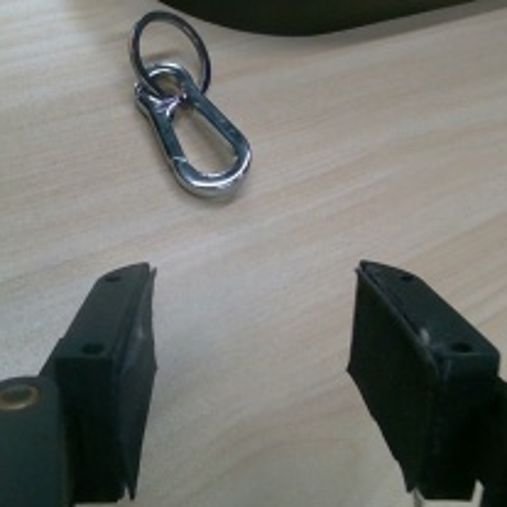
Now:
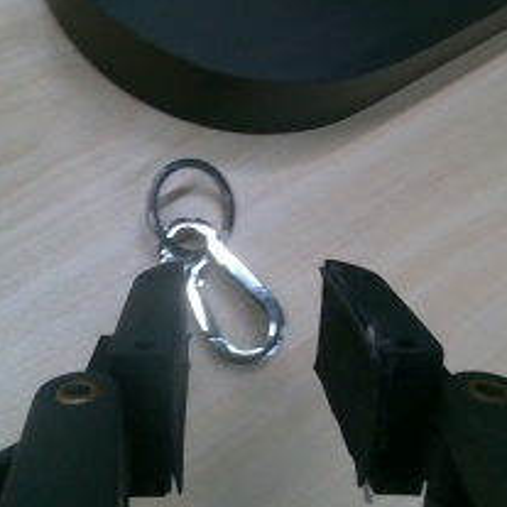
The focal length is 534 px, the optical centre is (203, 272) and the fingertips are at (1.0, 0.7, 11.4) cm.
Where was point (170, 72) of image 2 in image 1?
out of view
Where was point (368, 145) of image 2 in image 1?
[337, 58]
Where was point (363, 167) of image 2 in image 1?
[332, 73]
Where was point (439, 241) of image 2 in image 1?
[399, 140]
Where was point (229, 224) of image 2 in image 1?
[203, 83]
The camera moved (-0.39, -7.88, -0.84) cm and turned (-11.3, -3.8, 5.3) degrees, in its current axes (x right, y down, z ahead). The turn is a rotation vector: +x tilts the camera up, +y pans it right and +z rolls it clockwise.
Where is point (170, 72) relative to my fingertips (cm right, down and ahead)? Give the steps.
In image 1: out of view, so can't triangulate
Depth ≈ 15.5 cm
Right of the camera = (x − centre x) × depth / focal length = (170 − 203) × 15.5 / 534 = -1.0 cm
Down from the camera = (y − centre y) × depth / focal length = (72 − 272) × 15.5 / 534 = -5.8 cm
Offset = (right, down, depth) − fingertips = (-1.0, -5.8, 15.5) − (1.0, 0.7, 11.4) = (-2.0, -6.5, 4.1) cm
Between the fingers? no
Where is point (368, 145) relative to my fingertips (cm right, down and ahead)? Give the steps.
In image 1: (337, 58)
Lens distortion: small
Corrected for the turn = (337, 58) rotated by (11.3, 3.8, -5.3) degrees = (364, -98)
Shift in y = -98 − 145 = -243 px
Pixels from centre = -98 − 272 = -370 px
Depth = (focal length × move down − pixels from centre × move ahead) / shift = (534 × (-7.88) − (-370) × (-0.84)) / (-243) = (-4207.92 − 310.8) / (-243) = -4518.72 / (-243) = 18.6 cm
Right of the camera = (x − centre x) × depth / focal length = (368 − 203) × 18.6 / 534 = 5.7 cm
Down from the camera = (y − centre y) × depth / focal length = (145 − 272) × 18.6 / 534 = -4.4 cm
Offset = (right, down, depth) − fingertips = (5.7, -4.4, 18.6) − (1.0, 0.7, 11.4) = (4.7, -5.1, 7.2) cm
Between the fingers? no
